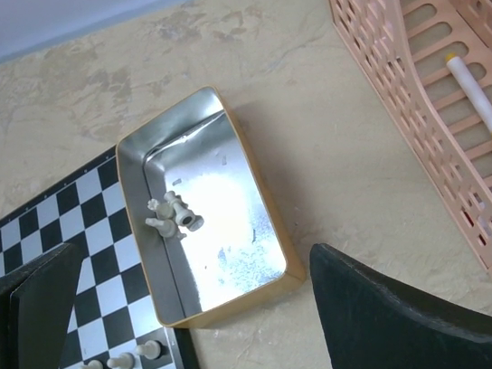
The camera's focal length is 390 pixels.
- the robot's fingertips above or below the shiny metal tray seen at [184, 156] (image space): below
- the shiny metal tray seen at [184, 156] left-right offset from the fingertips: 1.3 centimeters to the left
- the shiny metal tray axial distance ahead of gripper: 21.4 centimeters
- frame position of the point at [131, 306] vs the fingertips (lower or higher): lower
